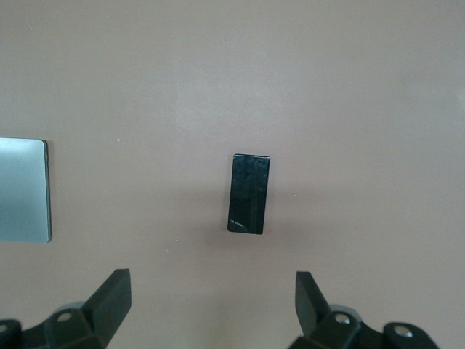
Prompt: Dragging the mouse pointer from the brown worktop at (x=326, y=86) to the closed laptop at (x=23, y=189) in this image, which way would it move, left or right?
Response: Left

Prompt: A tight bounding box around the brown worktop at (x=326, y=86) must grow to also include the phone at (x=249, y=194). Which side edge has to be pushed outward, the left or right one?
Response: Left

